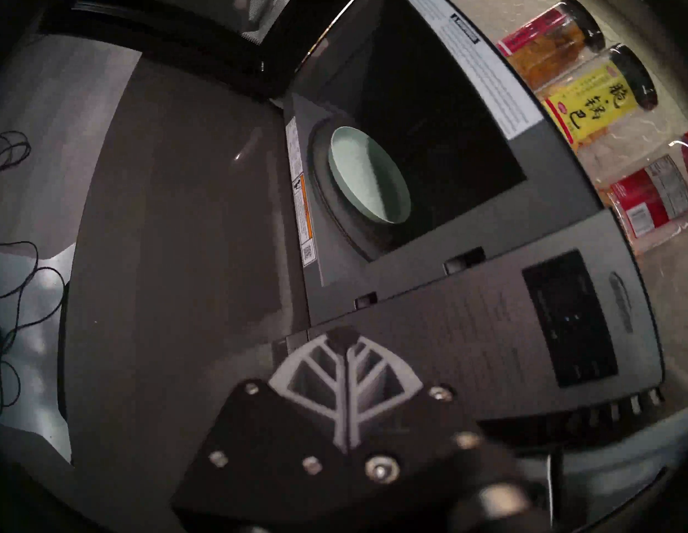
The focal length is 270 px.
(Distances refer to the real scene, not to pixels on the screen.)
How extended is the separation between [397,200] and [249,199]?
250 mm

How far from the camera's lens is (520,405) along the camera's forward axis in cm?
12.6

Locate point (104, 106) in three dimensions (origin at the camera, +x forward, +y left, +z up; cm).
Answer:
(99.2, 112.8, 74.7)

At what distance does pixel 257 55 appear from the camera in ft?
1.196

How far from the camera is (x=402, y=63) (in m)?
0.412

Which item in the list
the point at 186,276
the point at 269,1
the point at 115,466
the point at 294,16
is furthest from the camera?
the point at 294,16

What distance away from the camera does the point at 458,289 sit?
0.517ft

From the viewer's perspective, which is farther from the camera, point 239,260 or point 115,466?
point 239,260

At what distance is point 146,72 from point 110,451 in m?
0.443

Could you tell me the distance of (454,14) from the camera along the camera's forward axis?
205 millimetres

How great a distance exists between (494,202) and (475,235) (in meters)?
0.026

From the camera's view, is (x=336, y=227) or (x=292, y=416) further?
(x=336, y=227)

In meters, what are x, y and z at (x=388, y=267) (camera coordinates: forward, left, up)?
(0.244, -0.041, 0.000)

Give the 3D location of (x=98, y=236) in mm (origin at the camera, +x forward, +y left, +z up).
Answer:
(216, 228, 27)

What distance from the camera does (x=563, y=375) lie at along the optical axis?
0.370ft

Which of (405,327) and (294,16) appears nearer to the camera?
(405,327)

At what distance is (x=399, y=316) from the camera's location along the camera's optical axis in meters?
0.188

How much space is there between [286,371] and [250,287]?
24.5cm

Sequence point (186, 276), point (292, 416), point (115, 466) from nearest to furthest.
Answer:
point (292, 416) → point (115, 466) → point (186, 276)

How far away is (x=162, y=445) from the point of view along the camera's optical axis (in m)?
0.193

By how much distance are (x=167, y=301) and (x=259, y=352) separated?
0.346ft

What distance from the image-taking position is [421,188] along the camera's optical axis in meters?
0.605
